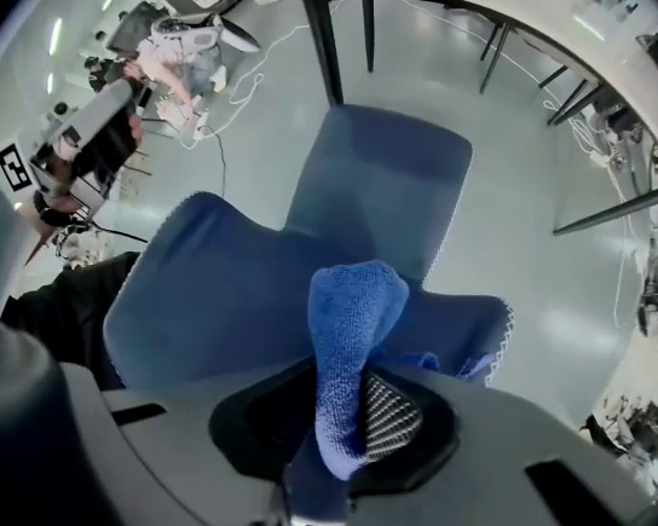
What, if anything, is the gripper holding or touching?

The gripper is holding a piece of blue, textured fabric.

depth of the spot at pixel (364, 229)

41.7 centimetres

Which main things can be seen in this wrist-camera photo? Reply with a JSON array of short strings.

["blue fabric item", "blue chair", "gripper", "white cables", "table", "black table or chair legs", "black-and-white square marker", "floor"]

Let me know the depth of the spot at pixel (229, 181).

105.5 centimetres

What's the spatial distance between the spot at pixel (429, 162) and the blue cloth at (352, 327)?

44.9 centimetres

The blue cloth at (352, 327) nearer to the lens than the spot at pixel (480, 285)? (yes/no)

yes

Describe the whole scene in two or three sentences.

A fisheye view looks down past a gripper towards a blue chair with pale stitching along its edges, standing on a pale, shiny floor. White cables trail across the floor among dark furniture legs, with part of a round-edged table at the upper right. Equipment and a black-and-white square marker are visible on the left.

